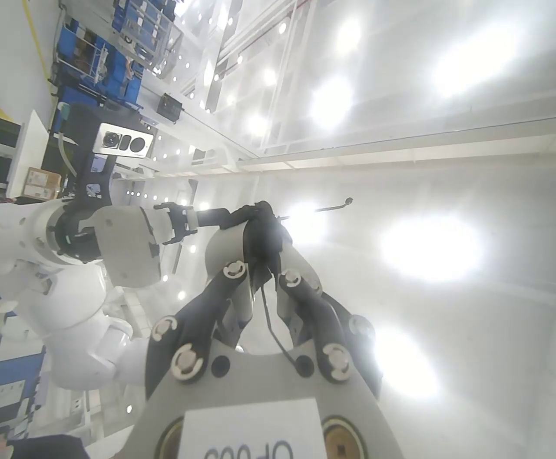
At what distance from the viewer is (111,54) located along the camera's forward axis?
4.09m

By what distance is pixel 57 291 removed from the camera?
0.26m

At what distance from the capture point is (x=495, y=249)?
144.36 inches

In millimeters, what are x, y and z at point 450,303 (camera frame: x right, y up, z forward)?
(3727, -1528, 3953)

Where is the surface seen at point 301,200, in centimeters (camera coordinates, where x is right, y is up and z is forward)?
(95.3, 77.5, 543.6)

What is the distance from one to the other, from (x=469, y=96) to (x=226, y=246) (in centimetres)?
567.9

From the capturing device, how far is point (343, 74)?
4441 mm

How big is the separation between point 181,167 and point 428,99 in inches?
258.47

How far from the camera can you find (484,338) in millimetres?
3714

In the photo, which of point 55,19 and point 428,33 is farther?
point 428,33

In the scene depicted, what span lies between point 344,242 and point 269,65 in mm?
5282

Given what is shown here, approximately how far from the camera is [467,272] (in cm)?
384.5

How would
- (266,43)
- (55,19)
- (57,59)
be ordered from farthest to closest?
(266,43) → (57,59) → (55,19)

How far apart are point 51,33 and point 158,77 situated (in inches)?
85.31

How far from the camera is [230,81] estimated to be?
19.938 feet

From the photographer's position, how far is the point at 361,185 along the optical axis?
15.411ft

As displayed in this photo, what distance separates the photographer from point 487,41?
3357 mm

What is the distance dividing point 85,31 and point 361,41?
5582mm

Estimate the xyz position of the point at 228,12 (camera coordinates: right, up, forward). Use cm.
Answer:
(-107.6, 591.3, 533.0)

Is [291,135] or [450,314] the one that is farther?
[291,135]

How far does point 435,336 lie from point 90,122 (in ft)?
19.15

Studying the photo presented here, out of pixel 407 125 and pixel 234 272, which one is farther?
pixel 407 125

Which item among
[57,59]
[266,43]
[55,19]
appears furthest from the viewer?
[266,43]
